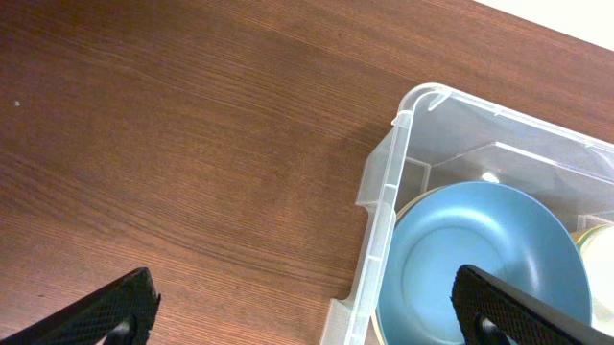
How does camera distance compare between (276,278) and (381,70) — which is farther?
(381,70)

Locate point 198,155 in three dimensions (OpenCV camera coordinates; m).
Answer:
(-0.119, -0.019, 0.335)

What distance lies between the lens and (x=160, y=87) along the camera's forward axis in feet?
1.128

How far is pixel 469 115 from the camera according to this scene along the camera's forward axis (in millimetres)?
247

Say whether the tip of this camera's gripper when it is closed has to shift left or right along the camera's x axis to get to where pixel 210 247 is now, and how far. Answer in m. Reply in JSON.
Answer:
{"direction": "left", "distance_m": 0.100}

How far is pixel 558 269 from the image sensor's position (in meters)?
0.299

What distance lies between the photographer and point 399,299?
12.01 inches

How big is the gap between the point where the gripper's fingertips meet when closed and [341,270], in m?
0.251

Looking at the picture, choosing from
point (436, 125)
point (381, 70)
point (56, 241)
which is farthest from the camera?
point (381, 70)

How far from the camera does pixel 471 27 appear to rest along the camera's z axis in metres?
0.414

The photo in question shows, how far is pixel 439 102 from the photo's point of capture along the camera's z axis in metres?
0.240

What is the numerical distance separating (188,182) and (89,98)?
0.141 metres

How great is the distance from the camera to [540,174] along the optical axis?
12.19 inches

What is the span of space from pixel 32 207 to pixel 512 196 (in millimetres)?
468

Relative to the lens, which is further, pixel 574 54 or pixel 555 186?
pixel 574 54

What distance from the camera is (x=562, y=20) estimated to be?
416 mm

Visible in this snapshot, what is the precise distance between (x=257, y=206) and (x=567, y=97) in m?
0.433

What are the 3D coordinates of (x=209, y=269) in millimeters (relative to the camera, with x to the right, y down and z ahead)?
(-101, 98, 316)

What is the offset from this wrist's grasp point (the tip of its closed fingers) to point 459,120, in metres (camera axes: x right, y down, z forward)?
(0.126, -0.078, 0.163)

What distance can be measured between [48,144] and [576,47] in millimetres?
669

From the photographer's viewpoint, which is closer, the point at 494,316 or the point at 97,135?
the point at 494,316

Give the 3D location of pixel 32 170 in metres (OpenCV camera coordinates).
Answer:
(-0.279, -0.003, 0.311)

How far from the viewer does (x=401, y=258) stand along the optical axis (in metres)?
0.308

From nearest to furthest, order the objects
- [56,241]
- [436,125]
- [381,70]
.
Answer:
[436,125] < [56,241] < [381,70]

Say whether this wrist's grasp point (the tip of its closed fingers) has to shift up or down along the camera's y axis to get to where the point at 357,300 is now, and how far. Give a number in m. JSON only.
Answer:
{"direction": "down", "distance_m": 0.049}

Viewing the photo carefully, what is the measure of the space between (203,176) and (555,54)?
492 millimetres

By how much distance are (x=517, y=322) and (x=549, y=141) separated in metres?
0.241
